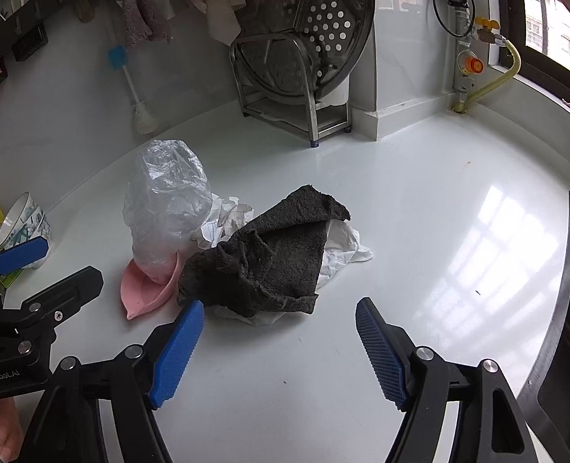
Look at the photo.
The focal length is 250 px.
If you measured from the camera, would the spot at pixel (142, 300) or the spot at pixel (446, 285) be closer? The spot at pixel (446, 285)
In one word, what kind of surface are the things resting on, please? Counter
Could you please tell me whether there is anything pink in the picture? Yes, there is something pink in the picture.
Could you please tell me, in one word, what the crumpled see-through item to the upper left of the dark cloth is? Bag
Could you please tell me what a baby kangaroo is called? A baby kangaroo is called a joey.
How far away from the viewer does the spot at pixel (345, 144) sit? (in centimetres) 33.5 cm
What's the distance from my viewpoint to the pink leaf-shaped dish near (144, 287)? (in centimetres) 21.4 cm
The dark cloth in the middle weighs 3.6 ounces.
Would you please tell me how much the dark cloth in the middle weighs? 3.6 ounces
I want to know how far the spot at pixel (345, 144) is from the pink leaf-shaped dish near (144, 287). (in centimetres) 31.6 cm
